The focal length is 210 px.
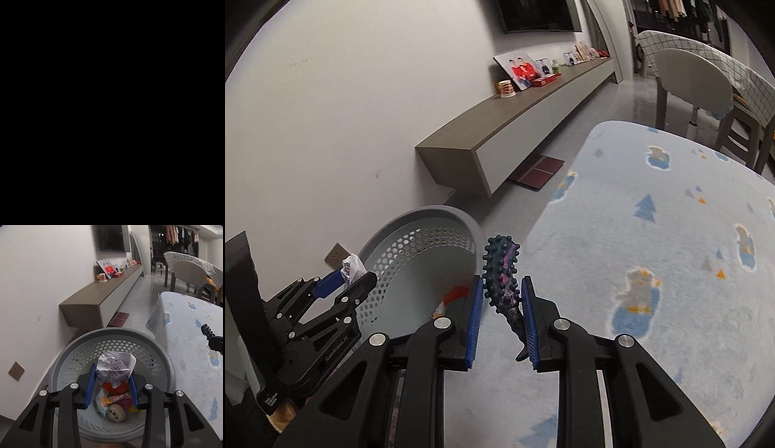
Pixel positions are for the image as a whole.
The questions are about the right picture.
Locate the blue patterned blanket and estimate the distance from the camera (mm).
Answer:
(655,259), 204 mm

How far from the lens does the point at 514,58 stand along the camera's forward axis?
858 millimetres

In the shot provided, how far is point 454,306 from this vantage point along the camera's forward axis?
3.67 inches

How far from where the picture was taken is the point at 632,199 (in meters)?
0.263

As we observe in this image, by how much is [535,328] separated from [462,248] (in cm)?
30.8

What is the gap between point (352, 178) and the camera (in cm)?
58.3

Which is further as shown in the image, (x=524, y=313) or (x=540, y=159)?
(x=540, y=159)

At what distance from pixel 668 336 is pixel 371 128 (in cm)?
89.2

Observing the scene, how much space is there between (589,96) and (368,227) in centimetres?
221.8

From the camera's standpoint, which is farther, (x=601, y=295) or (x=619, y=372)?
(x=601, y=295)

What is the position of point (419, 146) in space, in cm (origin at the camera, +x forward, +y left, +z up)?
(72.6, 31.4, 34.1)

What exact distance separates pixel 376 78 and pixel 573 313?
864 millimetres

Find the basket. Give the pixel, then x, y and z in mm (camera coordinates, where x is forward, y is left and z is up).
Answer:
[417, 241], at (383, 158, -13)

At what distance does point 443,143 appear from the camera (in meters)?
0.672

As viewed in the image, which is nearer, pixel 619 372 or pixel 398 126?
pixel 619 372

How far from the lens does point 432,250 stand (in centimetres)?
40.1

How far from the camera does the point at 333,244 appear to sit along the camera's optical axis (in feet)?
1.923

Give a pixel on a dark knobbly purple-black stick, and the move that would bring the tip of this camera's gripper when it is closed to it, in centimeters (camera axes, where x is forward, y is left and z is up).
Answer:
(502, 272), offset (-1.2, 0.0, 1.5)

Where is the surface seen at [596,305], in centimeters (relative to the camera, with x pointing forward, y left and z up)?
(19.6, -9.9, -7.3)

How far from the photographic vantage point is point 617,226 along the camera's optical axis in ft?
0.804
